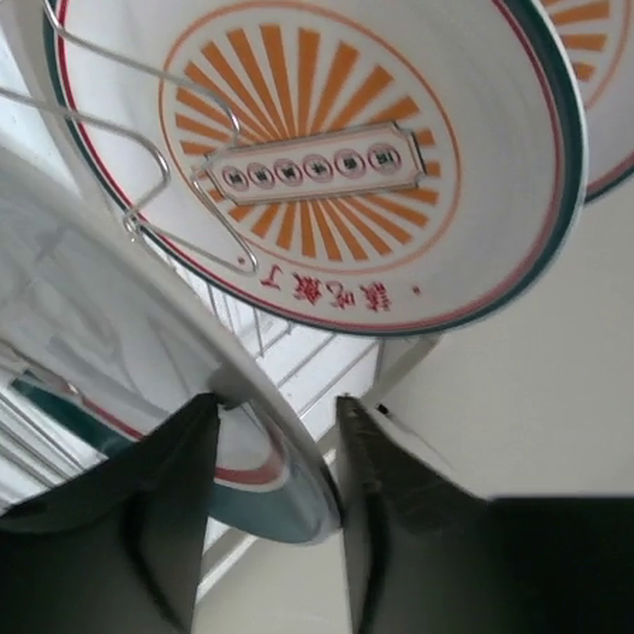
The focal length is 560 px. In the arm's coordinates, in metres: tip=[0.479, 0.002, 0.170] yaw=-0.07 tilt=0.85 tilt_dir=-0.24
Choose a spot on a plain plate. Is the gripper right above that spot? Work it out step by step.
Plain plate: pixel (37, 312)
Spot straight below the gripper: (275, 407)
Error right in the image ~ -0.026 m
Error up in the image ~ 0.008 m
Image right, in the arm's axes = (cos(yaw), sin(yaw)) = (cos(-0.07), sin(-0.07)) = (0.998, -0.070)
Image up, in the arm's axes = (-sin(yaw), cos(yaw)) = (0.070, 0.998)
Move = error right * image right + error up * image up = -0.026 * (0.998, -0.070) + 0.008 * (0.070, 0.998) = (-0.025, 0.010) m
New position = tip + move = (0.479, 0.002) + (-0.025, 0.010) = (0.454, 0.012) m
Distance to move = sqrt((-0.025)**2 + 0.010**2) = 0.027 m
Lined up (within 0.02 m)? 0.027 >= 0.02, so no
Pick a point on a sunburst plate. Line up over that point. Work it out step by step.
Sunburst plate: pixel (320, 154)
Spot straight below the gripper: (275, 407)
Error right in the image ~ 0.081 m
Error up in the image ~ 0.005 m
Image right, in the arm's axes = (cos(yaw), sin(yaw)) = (cos(-0.07), sin(-0.07)) = (0.998, -0.070)
Image up, in the arm's axes = (-sin(yaw), cos(yaw)) = (0.070, 0.998)
Move = error right * image right + error up * image up = 0.081 * (0.998, -0.070) + 0.005 * (0.070, 0.998) = (0.081, -0.001) m
New position = tip + move = (0.479, 0.002) + (0.081, -0.001) = (0.560, 0.001) m
Distance to move = sqrt(0.081**2 + (-0.001)**2) = 0.081 m
Lined up already (within 0.02 m)? 0.081 >= 0.02, so no
